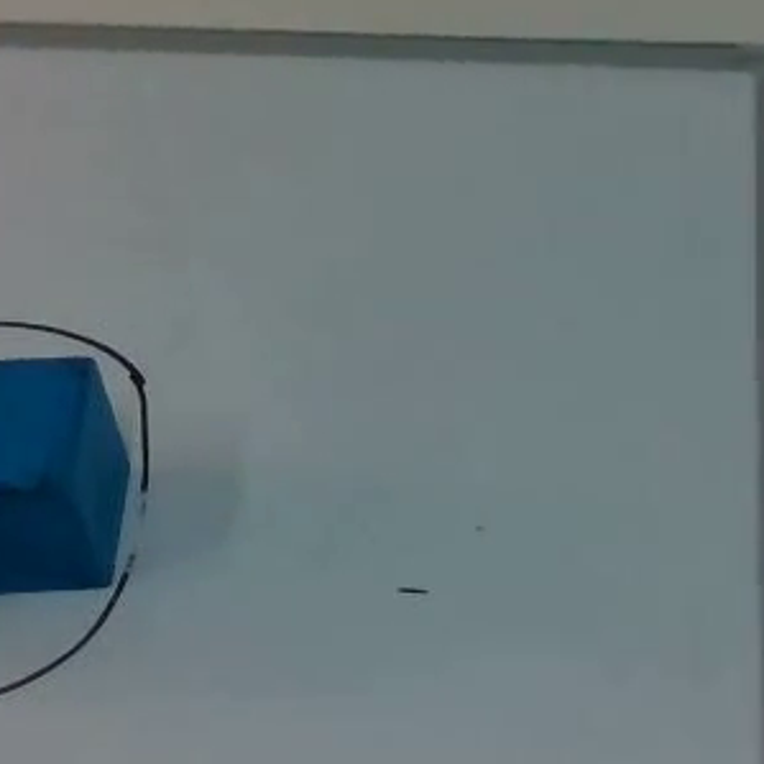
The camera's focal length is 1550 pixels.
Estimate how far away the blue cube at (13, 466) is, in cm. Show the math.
Actual size ≈ 6.9 cm
Edge pixels: (9, 362), (19, 592)
Size in the image = √((19 − 9)² + (592 − 362)²) = 230 px
Distance from the camera = focal length × actual size / size in the image = 1550 × 6.9 / 230 = 46.5 cm
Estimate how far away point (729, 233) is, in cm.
56.6
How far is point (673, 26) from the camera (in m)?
0.662
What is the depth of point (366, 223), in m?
0.576
